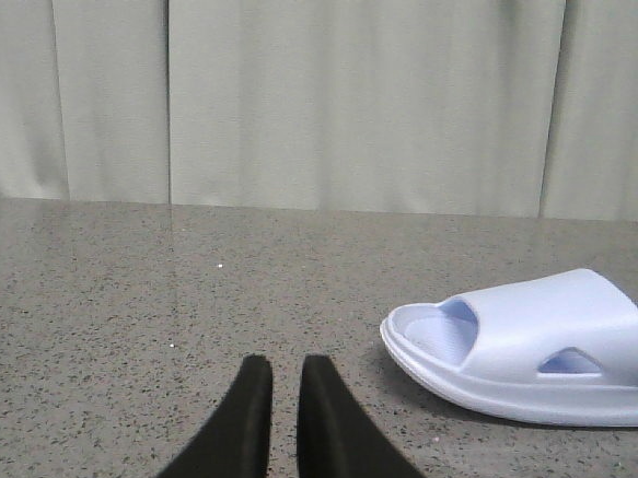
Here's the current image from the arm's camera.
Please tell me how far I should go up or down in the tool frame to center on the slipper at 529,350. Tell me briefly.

The gripper should go 7.4 centimetres down.

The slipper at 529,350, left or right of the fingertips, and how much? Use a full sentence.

To be in line with the slipper at 529,350, the fingertips should slide 12.2 centimetres to the right.

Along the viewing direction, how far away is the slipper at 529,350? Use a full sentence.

The z-distance from the camera to the slipper at 529,350 is 27.1 centimetres.

